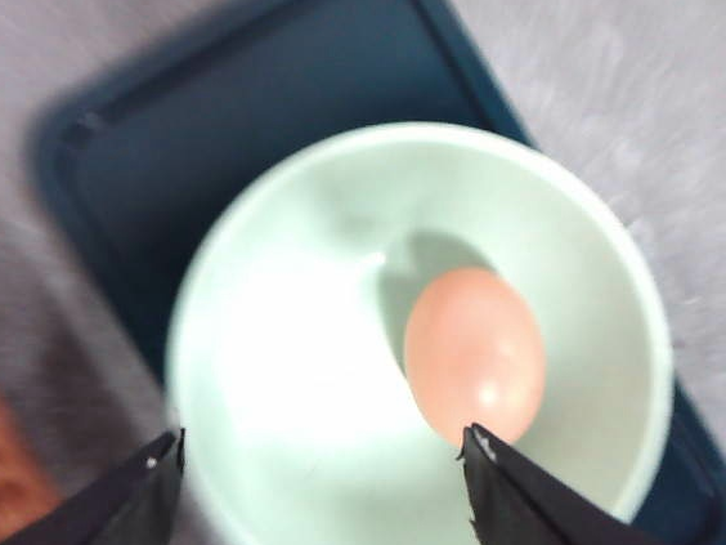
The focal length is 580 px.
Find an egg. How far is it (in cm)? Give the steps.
Location: (473, 345)
Edge pixels: (405, 362), (543, 349)
Span in the image = sqrt((543 - 405)^2 + (362 - 349)^2) = 139 px
Actual span: about 4.7 cm
Depth = focal length * actual span / span in the image = 580 * 4.7 / 139 = 19.6 cm
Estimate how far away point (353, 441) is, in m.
0.218
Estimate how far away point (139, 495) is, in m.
0.100
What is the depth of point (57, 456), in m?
0.208
